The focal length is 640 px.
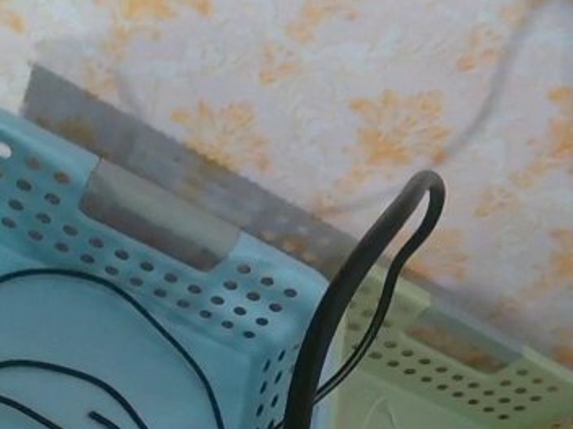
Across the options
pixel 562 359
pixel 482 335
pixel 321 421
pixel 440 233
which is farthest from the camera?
pixel 562 359

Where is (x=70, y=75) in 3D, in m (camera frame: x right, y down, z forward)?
(-0.111, -0.071, 0.338)

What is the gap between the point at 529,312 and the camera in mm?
417

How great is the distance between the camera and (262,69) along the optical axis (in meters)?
0.321

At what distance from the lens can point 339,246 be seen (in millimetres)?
395

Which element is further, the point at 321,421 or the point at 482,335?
the point at 482,335

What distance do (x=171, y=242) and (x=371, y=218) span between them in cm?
11.8

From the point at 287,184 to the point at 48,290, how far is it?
145 millimetres

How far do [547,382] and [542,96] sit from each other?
0.702 ft

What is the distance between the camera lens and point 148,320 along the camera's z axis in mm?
361

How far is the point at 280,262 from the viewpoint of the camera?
343 millimetres

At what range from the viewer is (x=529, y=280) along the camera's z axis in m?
0.395

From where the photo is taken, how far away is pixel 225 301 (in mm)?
362

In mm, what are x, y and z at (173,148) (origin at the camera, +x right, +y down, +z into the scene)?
(-63, -36, 362)

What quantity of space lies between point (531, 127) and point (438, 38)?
69mm

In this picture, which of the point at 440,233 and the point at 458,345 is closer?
the point at 440,233

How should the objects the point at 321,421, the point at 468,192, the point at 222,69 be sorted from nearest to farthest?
the point at 321,421
the point at 222,69
the point at 468,192

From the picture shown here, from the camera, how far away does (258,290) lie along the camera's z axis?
353mm

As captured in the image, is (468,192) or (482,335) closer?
(468,192)

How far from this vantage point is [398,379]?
1.443ft

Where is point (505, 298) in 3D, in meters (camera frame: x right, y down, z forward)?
(0.142, 0.054, 0.410)

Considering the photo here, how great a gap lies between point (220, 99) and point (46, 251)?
0.413 feet

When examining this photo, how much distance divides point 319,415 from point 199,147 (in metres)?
0.159
